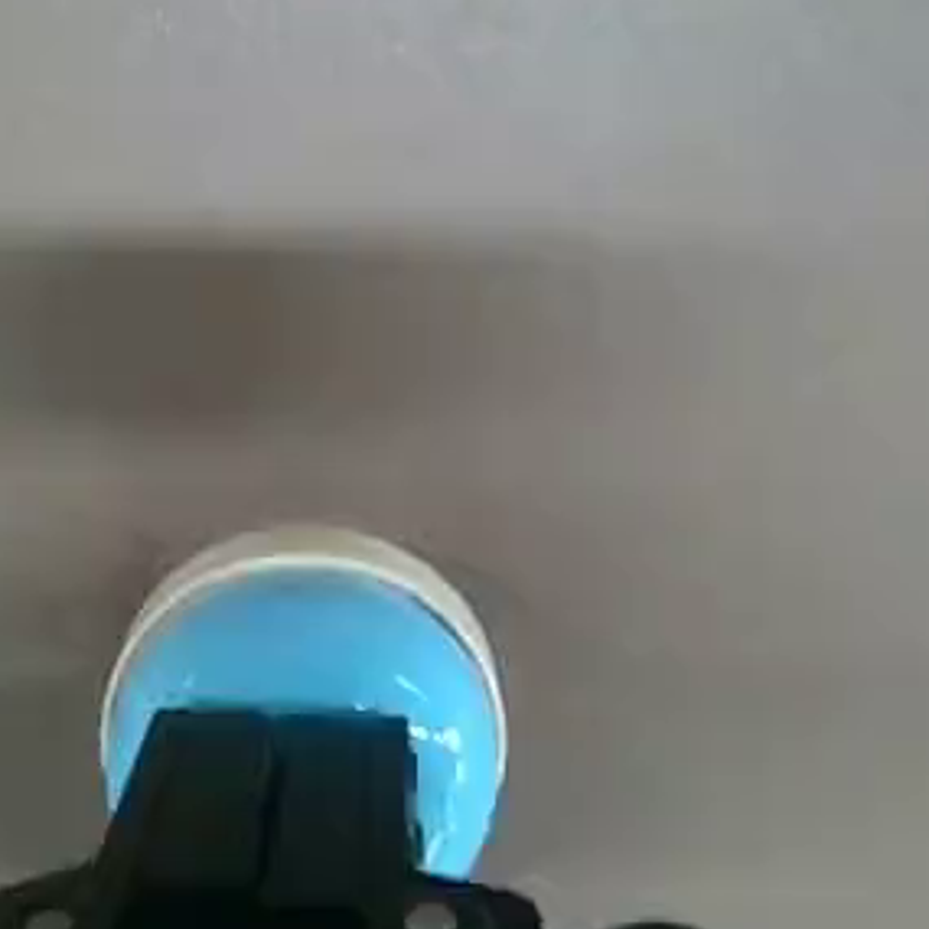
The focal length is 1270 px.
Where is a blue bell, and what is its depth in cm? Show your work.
Position in the image: (304, 663)
Opposite edges: (122, 649), (503, 722)
Size in the image = √((503 − 122)² + (722 − 649)²) = 388 px
Actual size ≈ 5.7 cm
Distance from the camera = focal length × actual size ÷ size in the image = 1270 × 5.7 ÷ 388 = 18.7 cm
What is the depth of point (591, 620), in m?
0.200
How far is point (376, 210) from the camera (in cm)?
18.7
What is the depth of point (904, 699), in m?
0.204
